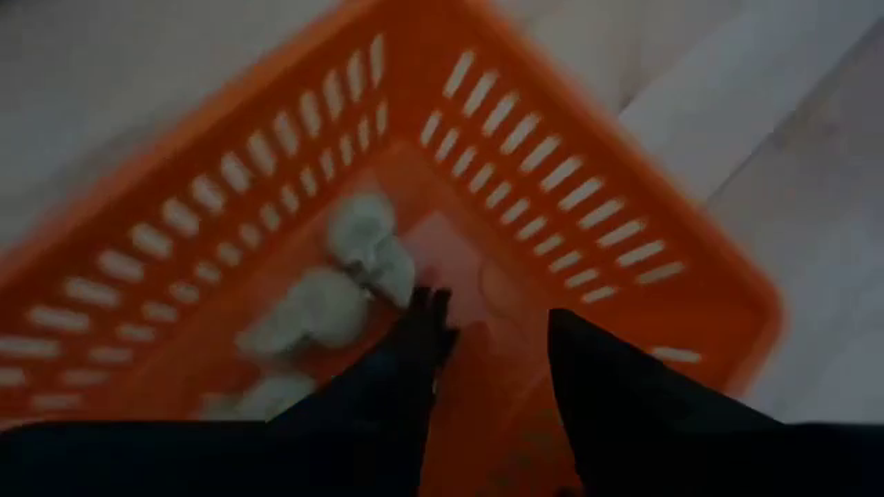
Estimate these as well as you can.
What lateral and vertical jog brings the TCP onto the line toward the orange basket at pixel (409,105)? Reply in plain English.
0.021 m to the left and 0.050 m up in the end effector's frame.
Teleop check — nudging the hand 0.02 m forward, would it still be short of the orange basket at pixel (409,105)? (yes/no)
Yes.
